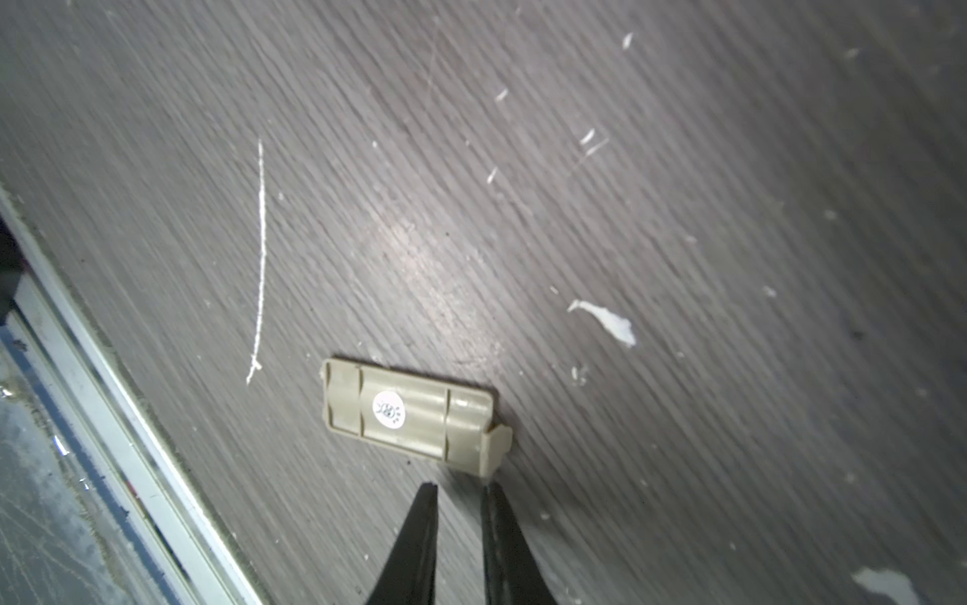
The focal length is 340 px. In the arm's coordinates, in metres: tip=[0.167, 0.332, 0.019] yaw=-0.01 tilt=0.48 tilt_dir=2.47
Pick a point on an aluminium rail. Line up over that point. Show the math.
Aluminium rail: at (105, 392)
Going straight down, the gripper lands at: (466, 483)
Gap right in the image ≈ -0.184 m
Gap up in the image ≈ -0.001 m
Image right, in the arm's axes = (cos(yaw), sin(yaw)) = (cos(-0.01), sin(-0.01)) = (1.000, -0.010)
Image up, in the arm's axes = (-sin(yaw), cos(yaw)) = (0.010, 1.000)
Move = gap right × image right + gap up × image up = -0.184 × (1.000, -0.010) + (-0.001) × (0.010, 1.000) = (-0.184, 0.001) m
New position = tip + move = (0.167, 0.332) + (-0.184, 0.001) = (-0.017, 0.333) m
Distance to move = √((-0.184)² + 0.001²) = 0.184 m
Lined up to begin with (within 0.02 m)? 0.184 ≥ 0.02, so no
